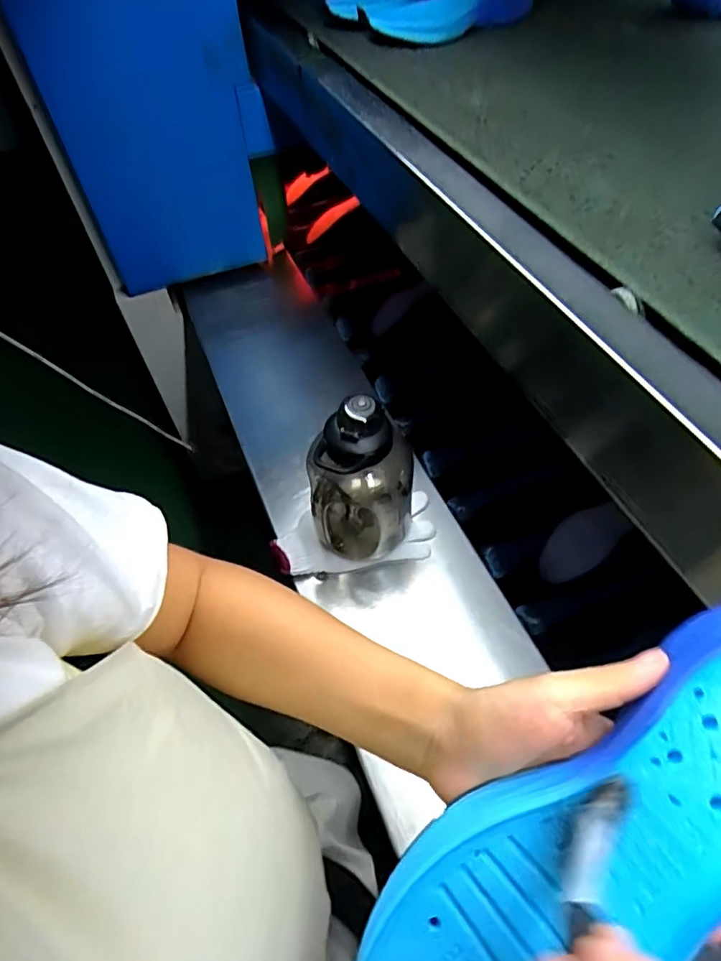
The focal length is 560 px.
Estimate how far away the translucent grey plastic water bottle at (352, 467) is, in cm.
67.9
